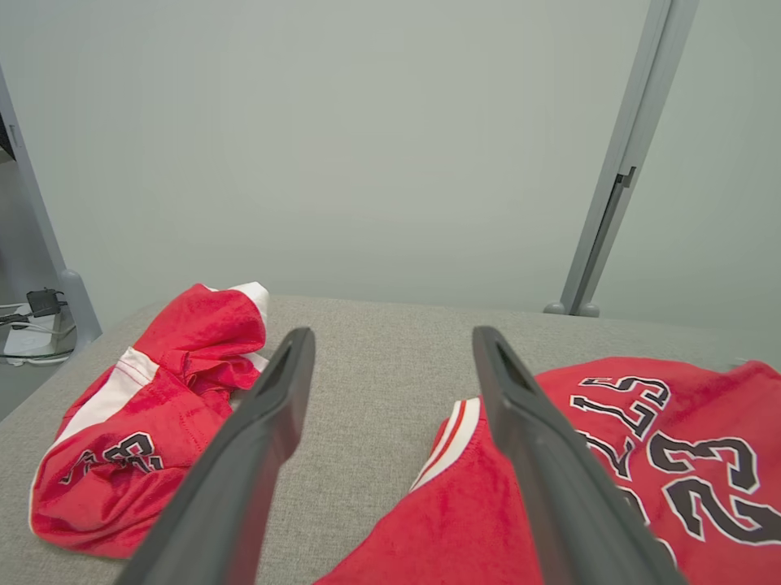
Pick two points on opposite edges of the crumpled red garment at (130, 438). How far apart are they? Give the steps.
True span: about 19.6 cm
Edges: (55, 545), (239, 285)
Span in the image = sqrt((239 - 55)^2 + (545 - 285)^2) = 319 px
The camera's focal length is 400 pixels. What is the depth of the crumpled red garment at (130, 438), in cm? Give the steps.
Distance = focal length * true span / span in the image = 400 * 19.6 / 319 = 24.6 cm
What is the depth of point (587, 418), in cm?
26.4
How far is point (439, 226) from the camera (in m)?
0.701
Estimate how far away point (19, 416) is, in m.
0.311
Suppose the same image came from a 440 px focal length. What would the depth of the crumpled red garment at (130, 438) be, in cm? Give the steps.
Distance = focal length * true span / span in the image = 440 * 19.6 / 319 = 27.0 cm
